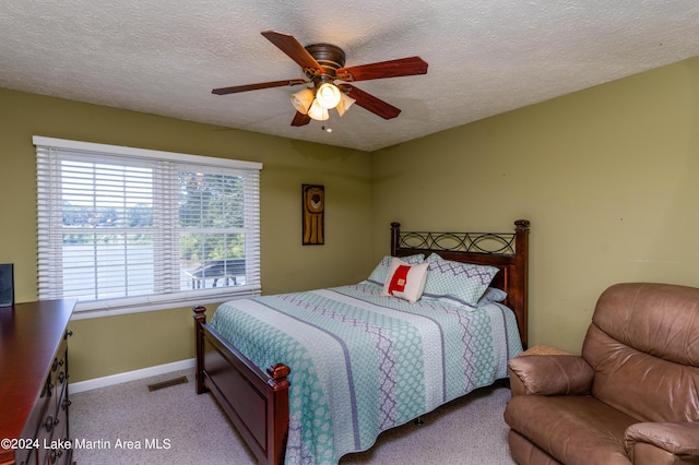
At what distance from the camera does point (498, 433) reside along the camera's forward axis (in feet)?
7.73

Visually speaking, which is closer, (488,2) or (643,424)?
(643,424)

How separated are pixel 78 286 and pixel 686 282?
4491 mm

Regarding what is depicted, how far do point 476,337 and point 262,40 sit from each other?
8.05 ft

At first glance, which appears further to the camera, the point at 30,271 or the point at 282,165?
the point at 282,165

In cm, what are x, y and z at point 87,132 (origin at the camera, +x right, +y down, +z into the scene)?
(-222, -85, 297)

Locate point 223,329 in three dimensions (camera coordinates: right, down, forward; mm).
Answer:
(-960, 736, 2662)

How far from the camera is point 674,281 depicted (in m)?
2.28

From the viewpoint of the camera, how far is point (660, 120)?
7.68 feet

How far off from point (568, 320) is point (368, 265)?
2.54 meters

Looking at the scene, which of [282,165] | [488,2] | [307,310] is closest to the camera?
[488,2]

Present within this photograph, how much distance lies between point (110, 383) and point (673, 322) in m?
4.11

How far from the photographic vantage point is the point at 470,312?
2.71m

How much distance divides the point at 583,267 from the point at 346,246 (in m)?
2.67

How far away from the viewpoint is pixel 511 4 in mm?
1662

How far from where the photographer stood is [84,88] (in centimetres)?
267

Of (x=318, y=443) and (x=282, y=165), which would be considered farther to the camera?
(x=282, y=165)

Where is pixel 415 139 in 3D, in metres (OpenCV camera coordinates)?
(0.78, -1.11, 4.15)

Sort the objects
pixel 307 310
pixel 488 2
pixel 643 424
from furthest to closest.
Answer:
pixel 307 310, pixel 488 2, pixel 643 424

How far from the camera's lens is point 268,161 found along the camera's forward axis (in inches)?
156

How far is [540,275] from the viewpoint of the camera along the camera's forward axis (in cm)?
299

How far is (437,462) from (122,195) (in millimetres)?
3236

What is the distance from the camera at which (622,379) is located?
194 cm
